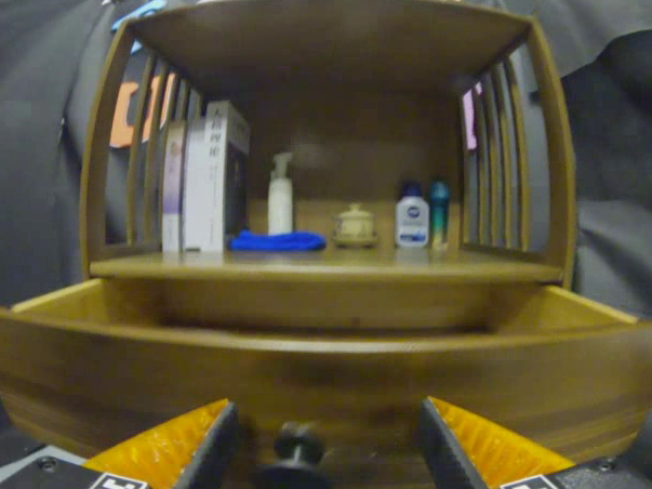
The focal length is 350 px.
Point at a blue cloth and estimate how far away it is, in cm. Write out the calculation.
Location: (277, 242)
Endpoints: (229, 241), (326, 241)
Span in the image = 326 - 229 = 97 px
Real span ≈ 15.0 cm
Depth = focal length * real span / span in the image = 350 * 15.0 / 97 = 54.1 cm
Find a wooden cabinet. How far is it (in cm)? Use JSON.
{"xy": [326, 146], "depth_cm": 64.8}
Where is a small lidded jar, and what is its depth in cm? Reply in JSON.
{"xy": [354, 225], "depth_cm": 59.6}
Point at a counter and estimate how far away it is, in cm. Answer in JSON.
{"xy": [326, 265], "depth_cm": 35.7}
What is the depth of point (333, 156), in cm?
65.1
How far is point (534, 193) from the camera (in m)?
0.90
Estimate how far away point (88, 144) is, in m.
0.30
